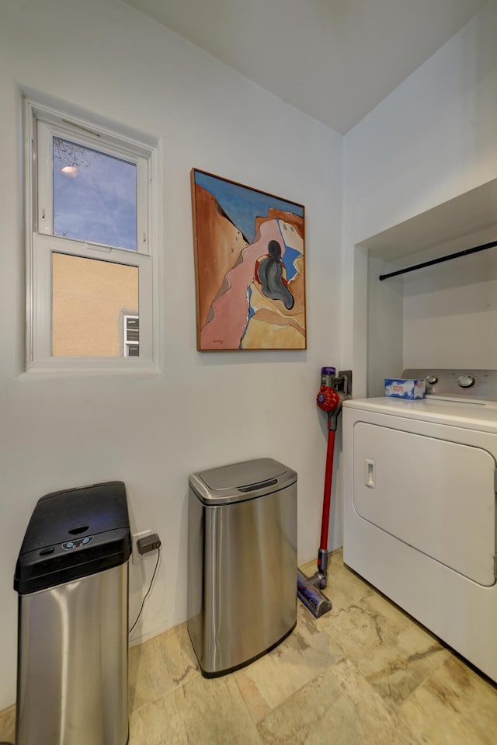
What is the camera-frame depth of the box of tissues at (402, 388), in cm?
165.1
